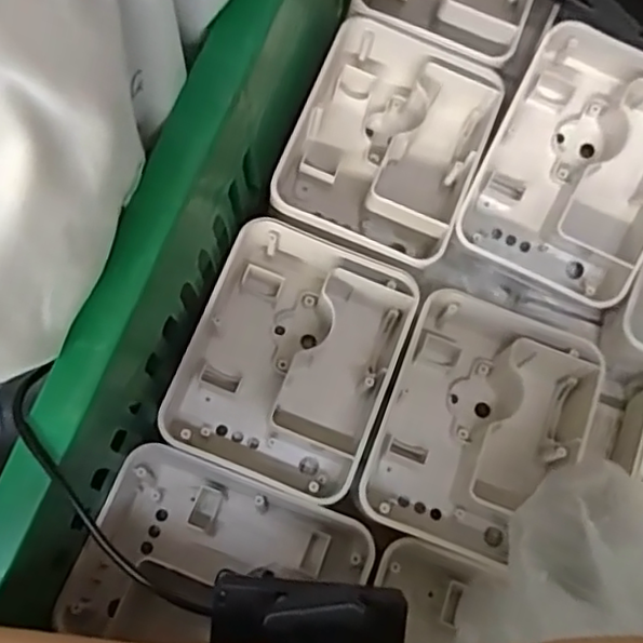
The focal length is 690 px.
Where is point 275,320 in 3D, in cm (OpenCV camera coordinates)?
(-2.6, 0.0, 37.9)

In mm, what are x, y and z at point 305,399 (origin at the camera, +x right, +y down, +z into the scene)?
(-9, 43, 370)

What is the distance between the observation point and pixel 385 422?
1.227ft

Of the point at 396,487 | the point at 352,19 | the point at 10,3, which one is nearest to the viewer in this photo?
the point at 10,3

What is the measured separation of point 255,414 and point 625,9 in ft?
0.882

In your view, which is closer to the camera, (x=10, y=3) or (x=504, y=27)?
(x=10, y=3)

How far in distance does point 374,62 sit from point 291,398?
210 millimetres

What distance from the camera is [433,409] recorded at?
0.380 metres

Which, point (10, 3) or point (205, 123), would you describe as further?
point (205, 123)

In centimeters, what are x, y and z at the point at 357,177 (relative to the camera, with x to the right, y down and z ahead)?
(2.0, -8.3, 40.9)

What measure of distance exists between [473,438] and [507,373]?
0.038 metres

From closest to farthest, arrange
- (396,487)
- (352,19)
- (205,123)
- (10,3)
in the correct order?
(10,3) < (205,123) < (396,487) < (352,19)

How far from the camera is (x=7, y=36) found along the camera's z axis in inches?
6.53

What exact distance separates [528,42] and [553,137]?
9.8 centimetres

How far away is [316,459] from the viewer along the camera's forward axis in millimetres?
362

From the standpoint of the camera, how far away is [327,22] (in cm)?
41.7

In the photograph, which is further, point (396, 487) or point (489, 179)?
point (489, 179)

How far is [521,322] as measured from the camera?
1.207 feet

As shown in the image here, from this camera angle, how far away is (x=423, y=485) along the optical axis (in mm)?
361

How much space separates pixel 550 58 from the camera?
405mm

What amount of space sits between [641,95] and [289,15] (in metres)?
0.196

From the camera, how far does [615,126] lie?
15.97 inches

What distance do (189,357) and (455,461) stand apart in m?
0.151
